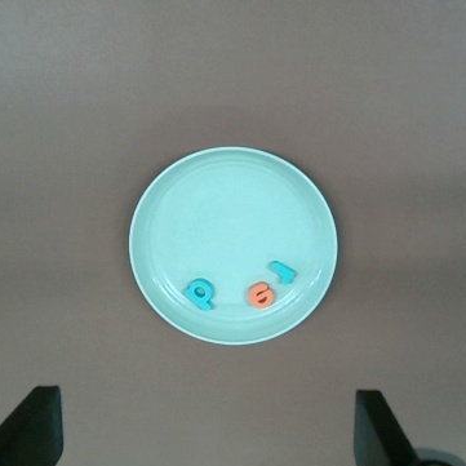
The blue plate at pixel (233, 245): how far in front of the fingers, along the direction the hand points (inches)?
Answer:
13.1 in along the approach axis.
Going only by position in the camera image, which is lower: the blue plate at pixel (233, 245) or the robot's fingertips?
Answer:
In the camera image, the robot's fingertips appear lower than the blue plate at pixel (233, 245).
